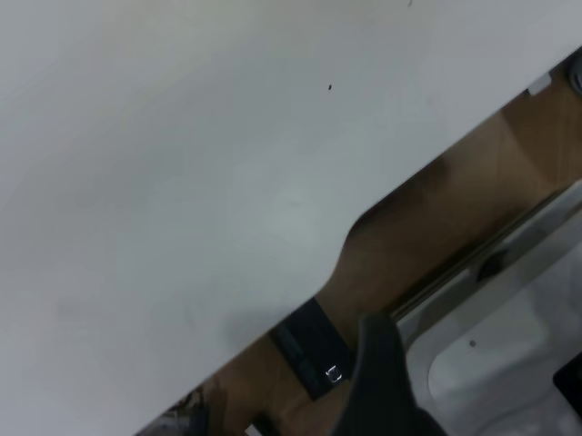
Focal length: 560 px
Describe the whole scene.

A large, smooth white surface fills the upper left of the view, with a few small dark specks on it. Beyond its edge is a brown area with a black rectangular object, and a pale grey, rounded-edged object sits at the lower right. A blurry dark shape is at the bottom edge.

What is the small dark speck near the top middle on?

The small dark speck is on the large white surface.

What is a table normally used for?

Putting things on

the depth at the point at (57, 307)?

39.3 cm

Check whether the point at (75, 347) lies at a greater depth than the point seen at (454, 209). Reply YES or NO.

NO

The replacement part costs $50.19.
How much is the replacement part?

$50.19

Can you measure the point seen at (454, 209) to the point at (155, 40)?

77.0 cm

